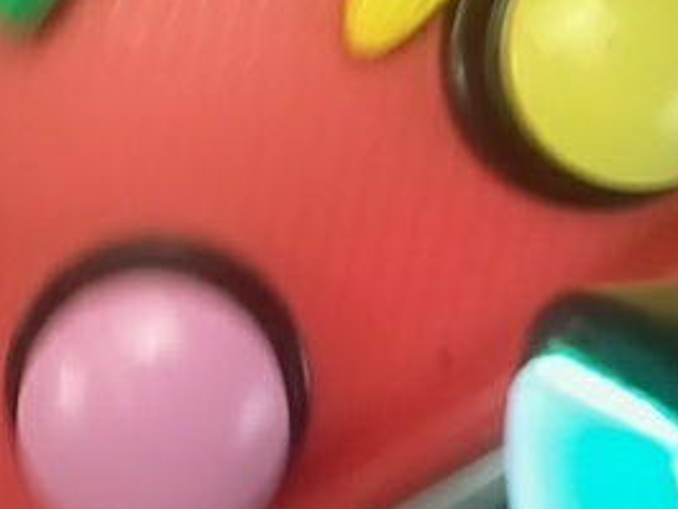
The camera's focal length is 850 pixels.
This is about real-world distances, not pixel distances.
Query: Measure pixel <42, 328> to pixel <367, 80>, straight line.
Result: Roughly 4.5 in
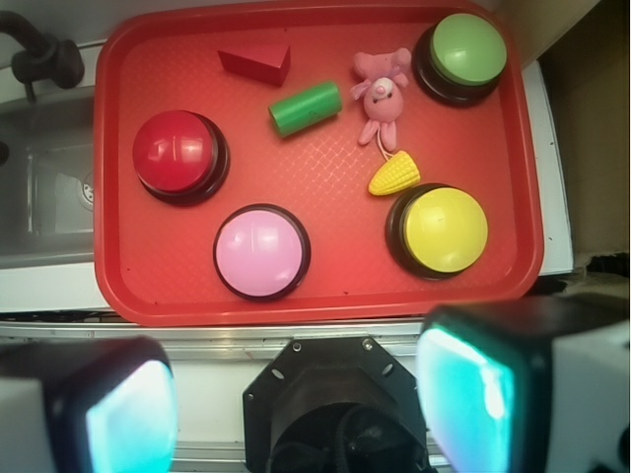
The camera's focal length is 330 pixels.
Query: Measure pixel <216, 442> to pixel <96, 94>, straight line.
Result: Roughly 13.5 in
